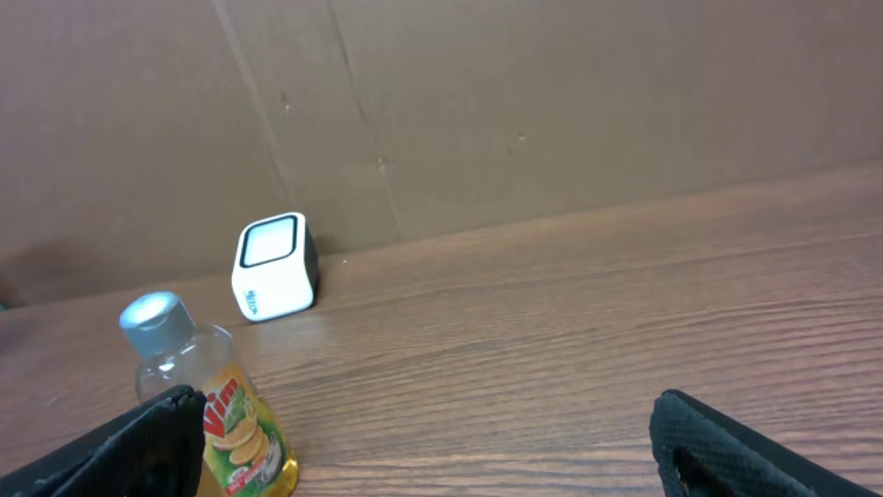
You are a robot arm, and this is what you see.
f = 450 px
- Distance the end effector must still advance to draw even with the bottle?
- 13.5 centimeters.
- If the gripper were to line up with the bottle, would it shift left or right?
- Left.
